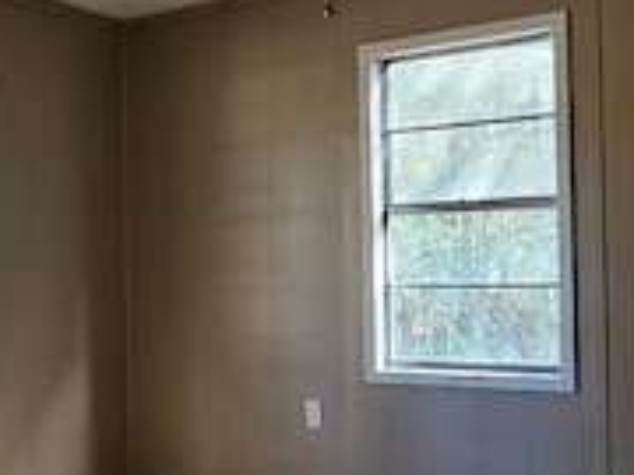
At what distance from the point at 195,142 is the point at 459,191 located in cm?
138

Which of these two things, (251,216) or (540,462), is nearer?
(540,462)

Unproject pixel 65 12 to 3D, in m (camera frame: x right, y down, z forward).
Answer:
(-1.17, -1.03, 4.55)

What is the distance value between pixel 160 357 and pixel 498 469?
1810 millimetres

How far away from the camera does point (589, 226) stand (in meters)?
3.63

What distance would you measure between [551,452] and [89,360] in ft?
7.28

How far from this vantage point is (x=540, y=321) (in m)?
3.78

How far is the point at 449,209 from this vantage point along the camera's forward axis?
3.98 m

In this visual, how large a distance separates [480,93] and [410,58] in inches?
13.9

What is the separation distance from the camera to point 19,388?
14.0 feet

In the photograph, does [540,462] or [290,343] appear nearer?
[540,462]

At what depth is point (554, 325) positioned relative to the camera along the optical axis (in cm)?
374

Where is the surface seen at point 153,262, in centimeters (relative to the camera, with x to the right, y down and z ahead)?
(-81, 13, 482)

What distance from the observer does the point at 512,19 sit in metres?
3.79

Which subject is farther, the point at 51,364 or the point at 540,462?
the point at 51,364

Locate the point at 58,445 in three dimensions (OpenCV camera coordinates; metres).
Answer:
(-1.20, 0.97, 4.45)

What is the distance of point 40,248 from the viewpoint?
440 cm

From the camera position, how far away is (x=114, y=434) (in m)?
4.79

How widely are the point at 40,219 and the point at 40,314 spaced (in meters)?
0.43

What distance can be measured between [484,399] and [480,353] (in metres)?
0.19

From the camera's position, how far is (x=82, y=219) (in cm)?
464
